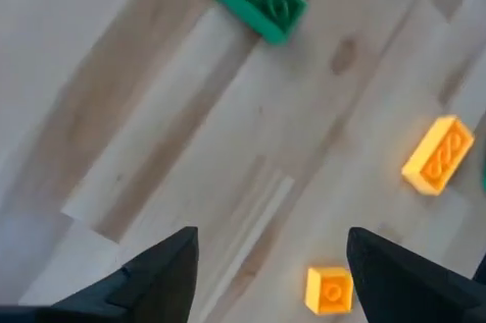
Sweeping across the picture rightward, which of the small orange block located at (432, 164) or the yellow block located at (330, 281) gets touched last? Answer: the small orange block
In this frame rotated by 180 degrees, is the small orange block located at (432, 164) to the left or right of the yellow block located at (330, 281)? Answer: left
